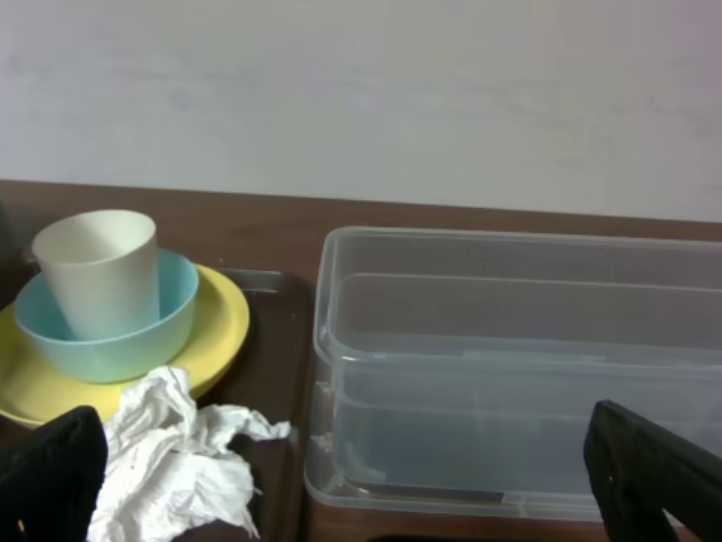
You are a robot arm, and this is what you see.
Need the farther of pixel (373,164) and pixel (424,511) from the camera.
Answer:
Pixel (373,164)
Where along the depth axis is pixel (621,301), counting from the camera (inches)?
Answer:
Approximately 14.0 in
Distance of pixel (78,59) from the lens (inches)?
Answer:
Approximately 21.1 in
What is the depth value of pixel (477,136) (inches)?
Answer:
Approximately 22.4 in
